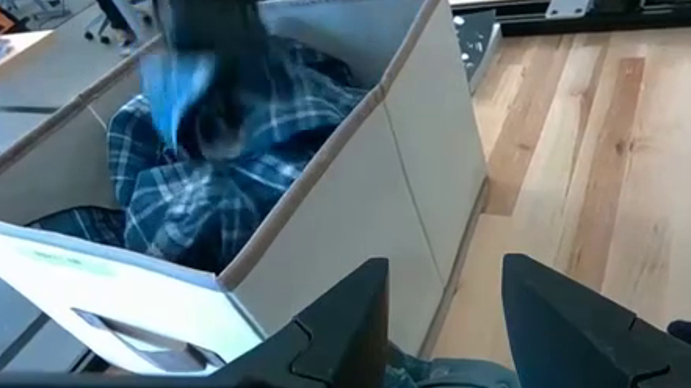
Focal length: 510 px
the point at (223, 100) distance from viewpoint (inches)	12.2
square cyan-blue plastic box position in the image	not in frame
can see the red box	no
